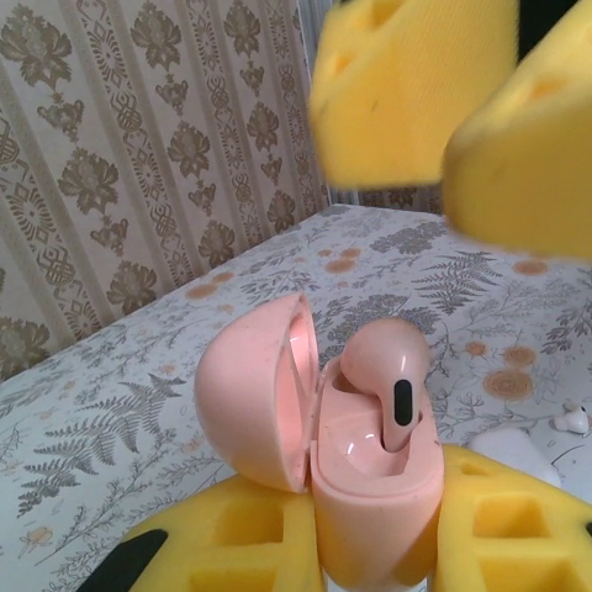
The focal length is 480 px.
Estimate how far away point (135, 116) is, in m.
0.567
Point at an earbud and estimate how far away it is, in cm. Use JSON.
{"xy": [575, 419], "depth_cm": 33.3}
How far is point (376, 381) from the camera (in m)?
0.080
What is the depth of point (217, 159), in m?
0.675
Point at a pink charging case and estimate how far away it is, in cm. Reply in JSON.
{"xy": [290, 424], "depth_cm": 7.0}
